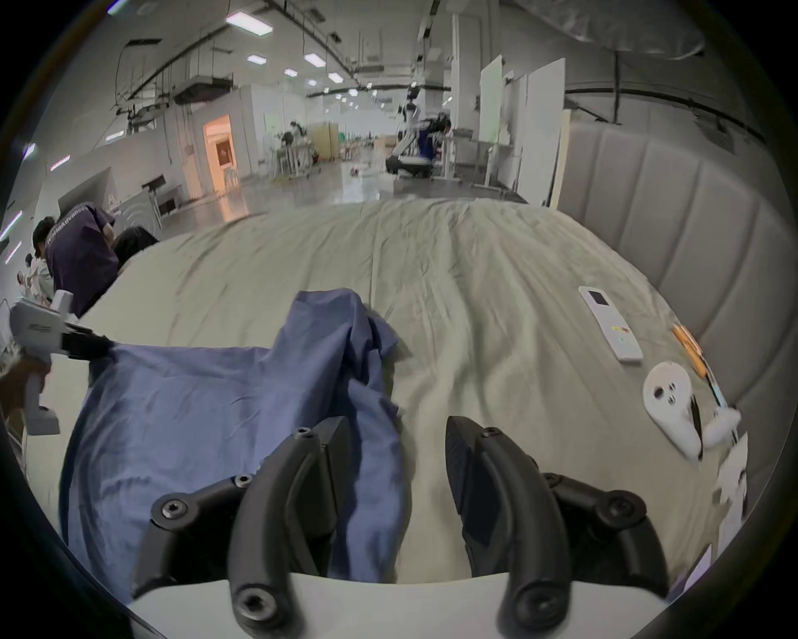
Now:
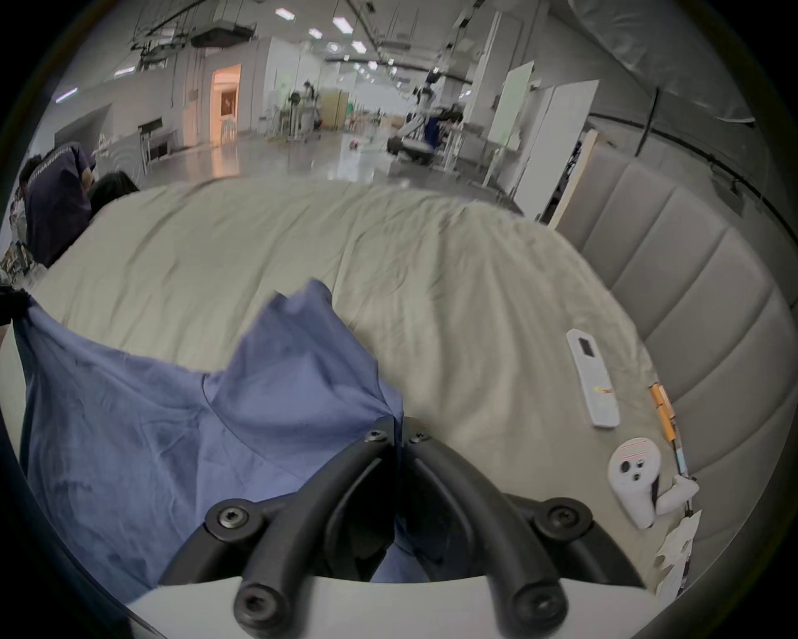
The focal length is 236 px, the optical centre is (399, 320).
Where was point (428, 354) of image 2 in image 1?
[458, 317]
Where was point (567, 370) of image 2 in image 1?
[584, 317]
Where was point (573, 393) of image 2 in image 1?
[593, 335]
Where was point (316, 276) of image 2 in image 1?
[355, 276]
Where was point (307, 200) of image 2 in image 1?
[330, 223]
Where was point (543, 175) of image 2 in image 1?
[538, 163]
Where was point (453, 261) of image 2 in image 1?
[466, 248]
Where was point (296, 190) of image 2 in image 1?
[318, 216]
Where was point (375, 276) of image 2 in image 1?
[403, 269]
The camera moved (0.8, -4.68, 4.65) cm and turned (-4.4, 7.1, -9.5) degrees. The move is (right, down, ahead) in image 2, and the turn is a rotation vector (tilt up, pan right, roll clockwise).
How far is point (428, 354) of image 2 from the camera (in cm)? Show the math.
Match in image 1: (458, 317)
Lens distortion: small
Corrected for the turn = (458, 317) rotated by (4.4, -7.1, 9.5) degrees = (429, 306)
Shift in y = 306 - 354 = -48 px
Pixels from centre = 306 - 320 = -14 px
Depth = (focal length × move down - pixels from centre × move ahead) / shift = (236 × (-4.68) - (-14) × 4.65) / (-48) = (-1104.48 - (-65.1)) / (-48) = -1039.38 / (-48) = 21.7 cm
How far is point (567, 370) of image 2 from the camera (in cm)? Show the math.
Match in image 1: (584, 317)
Lens distortion: too large to triangulate
Depth by eye ≈ 23.9 cm
